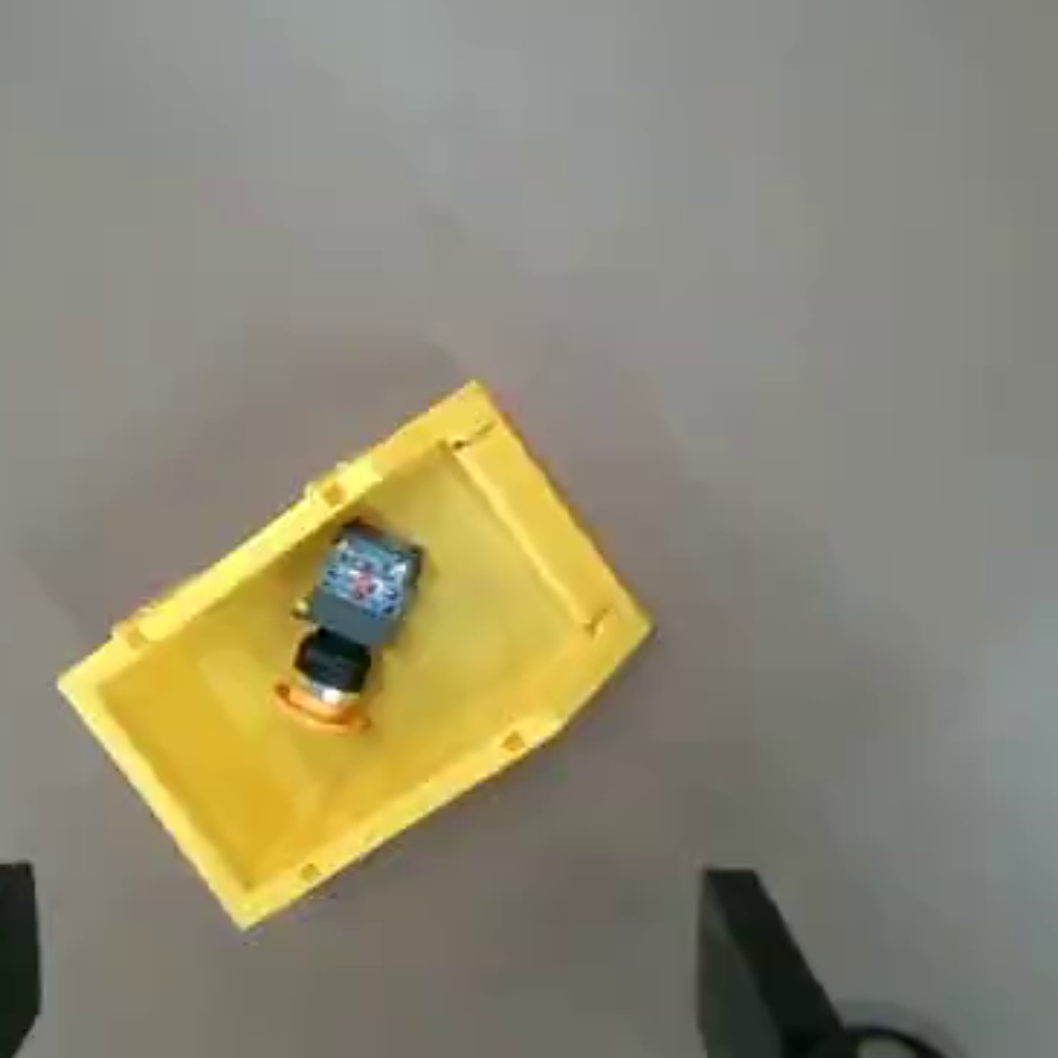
**Looking at the picture, what's the actual width of the yellow box? Roughly is fine. Say it as you would aloud.**
four inches

**What does the yellow box measure lengthwise? Roughly is fine. Say it as you would aloud.**
seven inches

